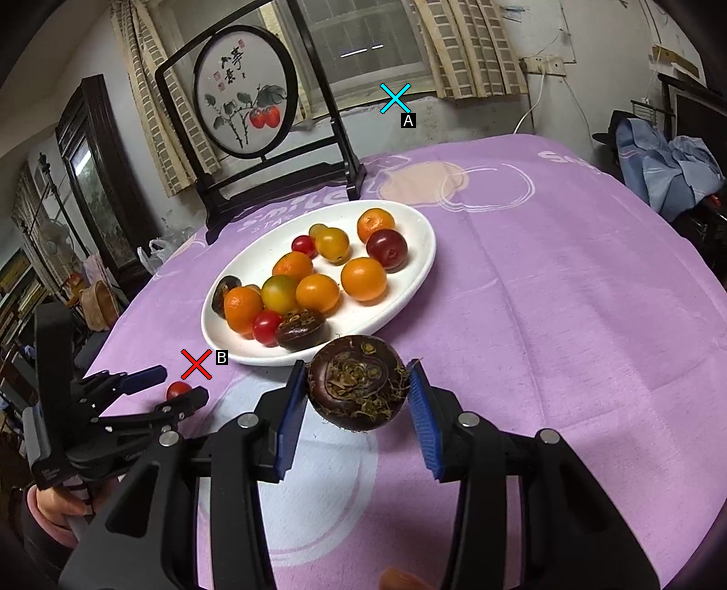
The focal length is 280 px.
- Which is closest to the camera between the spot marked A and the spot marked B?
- The nearer one is the spot marked B.
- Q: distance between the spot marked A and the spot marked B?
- I get 43.0 in.
